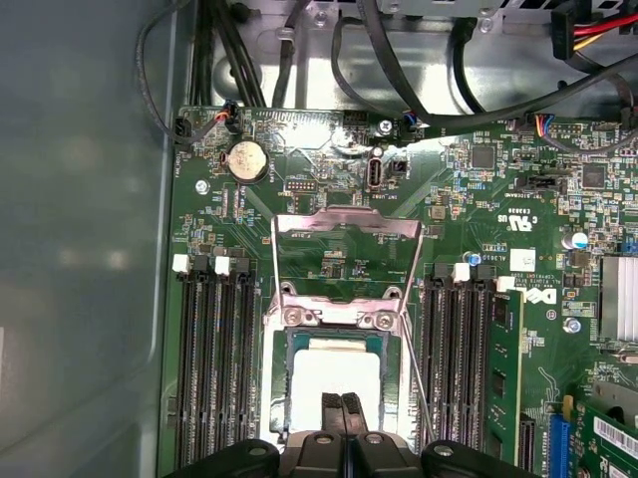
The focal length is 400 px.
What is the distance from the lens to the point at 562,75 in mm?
220

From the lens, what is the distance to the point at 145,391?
0.636 feet

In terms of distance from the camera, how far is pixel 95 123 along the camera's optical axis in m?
0.140

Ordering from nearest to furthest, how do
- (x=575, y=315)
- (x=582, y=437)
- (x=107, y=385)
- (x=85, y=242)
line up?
(x=85, y=242), (x=107, y=385), (x=582, y=437), (x=575, y=315)

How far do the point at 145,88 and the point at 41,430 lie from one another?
0.136 metres

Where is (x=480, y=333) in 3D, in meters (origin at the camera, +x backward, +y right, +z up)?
(-0.200, 0.082, -0.046)

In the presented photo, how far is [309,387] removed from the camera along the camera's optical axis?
7.69 inches

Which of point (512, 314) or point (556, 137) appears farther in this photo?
point (556, 137)

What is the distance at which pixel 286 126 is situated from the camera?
208mm

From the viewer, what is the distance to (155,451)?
0.669 ft

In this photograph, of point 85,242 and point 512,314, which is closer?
point 85,242

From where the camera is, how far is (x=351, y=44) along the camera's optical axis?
8.77 inches

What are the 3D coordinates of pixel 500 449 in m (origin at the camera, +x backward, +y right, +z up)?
(-0.181, 0.084, -0.096)

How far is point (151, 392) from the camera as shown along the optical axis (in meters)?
0.199

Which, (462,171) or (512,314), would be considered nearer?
(512,314)

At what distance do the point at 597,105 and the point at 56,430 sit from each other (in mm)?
297

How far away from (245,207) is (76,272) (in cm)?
9.0

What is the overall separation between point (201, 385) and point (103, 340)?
0.212ft

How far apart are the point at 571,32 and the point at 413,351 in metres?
0.162

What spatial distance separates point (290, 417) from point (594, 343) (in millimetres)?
161

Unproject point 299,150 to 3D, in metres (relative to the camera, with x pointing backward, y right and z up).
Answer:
(-0.208, -0.010, 0.049)

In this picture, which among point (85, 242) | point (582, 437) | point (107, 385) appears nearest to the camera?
point (85, 242)

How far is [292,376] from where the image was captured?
197 mm
